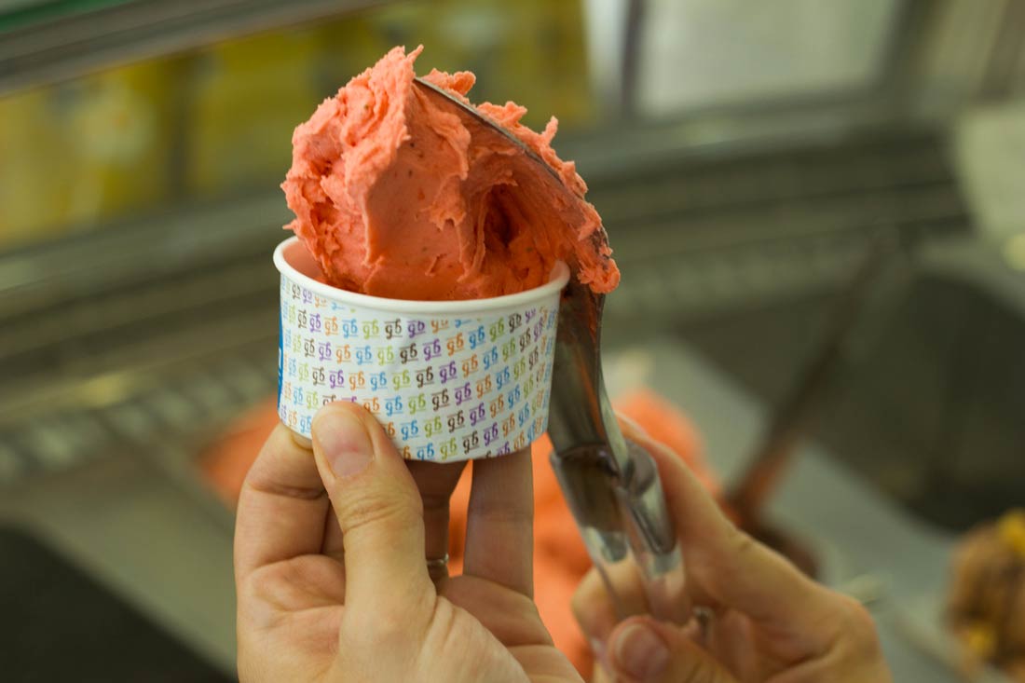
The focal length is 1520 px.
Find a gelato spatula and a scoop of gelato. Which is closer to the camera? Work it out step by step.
Gelato spatula: pixel (600, 443), depth ~ 44.0 cm
Scoop of gelato: pixel (436, 195), depth ~ 39.1 cm
Depths: 39.1 < 44.0
Closer to the camera: scoop of gelato
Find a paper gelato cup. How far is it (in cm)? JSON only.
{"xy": [417, 362], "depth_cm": 38.3}
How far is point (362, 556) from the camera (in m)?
0.382
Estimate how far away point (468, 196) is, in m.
0.397
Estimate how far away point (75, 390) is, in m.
0.651
